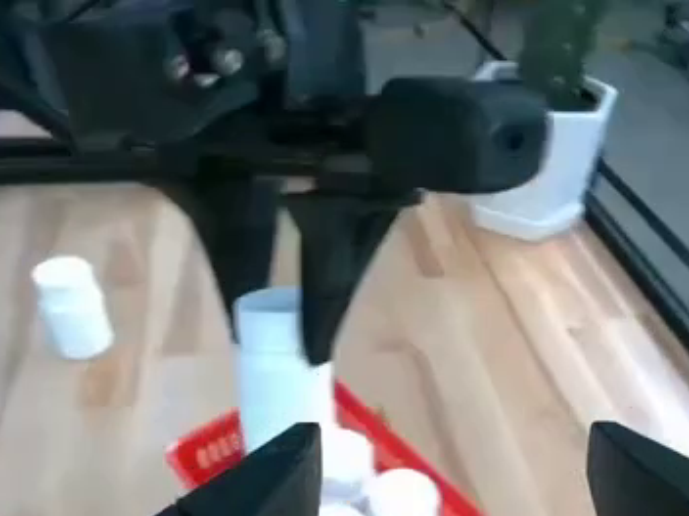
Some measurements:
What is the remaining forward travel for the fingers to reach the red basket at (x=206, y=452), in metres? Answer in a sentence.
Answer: Depth-wise, along the approach, the red basket at (x=206, y=452) lies in front of the fingers by 0.233 metres.
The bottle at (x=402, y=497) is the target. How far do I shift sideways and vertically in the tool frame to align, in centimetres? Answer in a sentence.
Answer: Aligning the claw with the bottle at (x=402, y=497) in the gripper's frame takes 1.5 centimetres to the left and 13.3 centimetres down.
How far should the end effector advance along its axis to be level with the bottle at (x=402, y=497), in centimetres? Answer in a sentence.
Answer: The forward offset of the bottle at (x=402, y=497) from the gripper's fingertips along the gripper's pointing direction is 18.7 centimetres.
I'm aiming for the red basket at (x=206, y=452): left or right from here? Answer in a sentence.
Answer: To bring the tool in line with the red basket at (x=206, y=452), nudge it left.
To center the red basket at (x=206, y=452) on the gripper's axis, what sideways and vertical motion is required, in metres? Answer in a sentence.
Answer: The alignment correction needed for the red basket at (x=206, y=452) in the end effector's frame is 0.130 metres to the left and 0.133 metres down.
